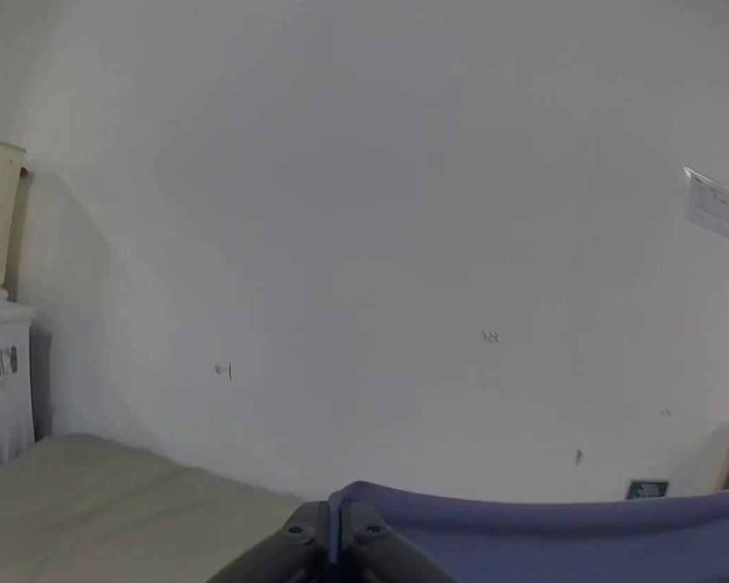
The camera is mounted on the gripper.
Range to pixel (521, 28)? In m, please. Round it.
Around 0.91 m.

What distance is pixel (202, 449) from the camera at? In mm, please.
It's roughly 958 mm from the lens.

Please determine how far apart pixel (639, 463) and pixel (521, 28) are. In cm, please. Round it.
That's roughly 127 cm.

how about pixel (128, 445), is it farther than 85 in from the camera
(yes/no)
no

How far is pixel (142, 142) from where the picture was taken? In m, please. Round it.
I'd estimate 0.96 m.

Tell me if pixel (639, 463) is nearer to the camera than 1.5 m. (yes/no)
yes

